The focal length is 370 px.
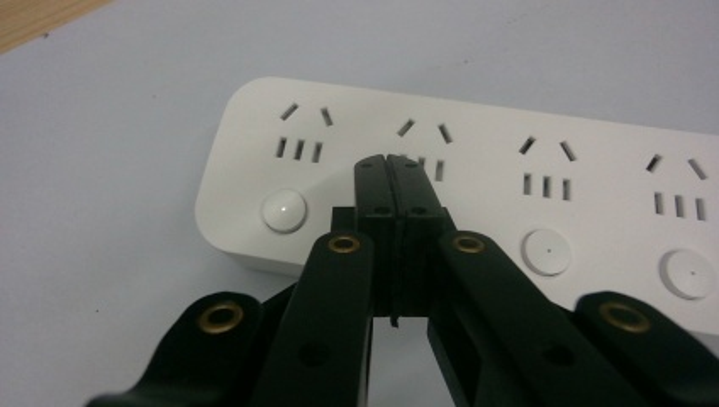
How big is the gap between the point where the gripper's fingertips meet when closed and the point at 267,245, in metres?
0.04

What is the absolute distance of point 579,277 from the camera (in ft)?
0.38

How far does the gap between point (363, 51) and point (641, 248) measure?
141 millimetres

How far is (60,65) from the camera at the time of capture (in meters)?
0.19

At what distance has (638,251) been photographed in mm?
116

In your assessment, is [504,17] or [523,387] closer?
[523,387]

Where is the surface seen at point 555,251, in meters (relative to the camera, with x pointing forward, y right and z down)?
(0.116, 0.062, 0.015)

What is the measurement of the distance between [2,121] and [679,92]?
32.1 cm

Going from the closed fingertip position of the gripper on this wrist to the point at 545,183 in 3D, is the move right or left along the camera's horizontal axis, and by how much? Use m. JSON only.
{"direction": "right", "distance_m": 0.059}

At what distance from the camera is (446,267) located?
2.82 inches

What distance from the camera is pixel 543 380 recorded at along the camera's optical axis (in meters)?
0.05

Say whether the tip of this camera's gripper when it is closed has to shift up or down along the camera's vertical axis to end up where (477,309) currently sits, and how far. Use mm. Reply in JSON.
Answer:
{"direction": "down", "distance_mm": 22}

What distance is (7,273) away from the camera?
152 mm

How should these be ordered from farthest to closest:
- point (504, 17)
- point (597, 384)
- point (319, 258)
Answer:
1. point (504, 17)
2. point (319, 258)
3. point (597, 384)

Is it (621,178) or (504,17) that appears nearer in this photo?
(621,178)

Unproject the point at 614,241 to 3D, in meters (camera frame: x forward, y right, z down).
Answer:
(0.118, 0.082, 0.012)

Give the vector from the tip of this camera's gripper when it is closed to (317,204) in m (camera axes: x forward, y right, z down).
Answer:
(0.015, -0.019, 0.005)

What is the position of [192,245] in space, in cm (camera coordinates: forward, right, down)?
(15.2, -6.9, 1.7)

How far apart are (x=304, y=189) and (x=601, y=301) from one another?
0.292 feet

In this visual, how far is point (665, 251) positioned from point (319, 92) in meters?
0.13

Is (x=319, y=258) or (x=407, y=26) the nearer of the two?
(x=319, y=258)

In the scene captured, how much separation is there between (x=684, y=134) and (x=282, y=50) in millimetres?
171

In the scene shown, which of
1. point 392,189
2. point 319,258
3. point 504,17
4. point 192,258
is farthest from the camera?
point 504,17

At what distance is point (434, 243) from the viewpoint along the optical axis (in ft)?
0.26

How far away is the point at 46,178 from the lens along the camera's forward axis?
16.5 cm

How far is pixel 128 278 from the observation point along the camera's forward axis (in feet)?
0.49

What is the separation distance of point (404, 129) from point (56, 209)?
0.15m
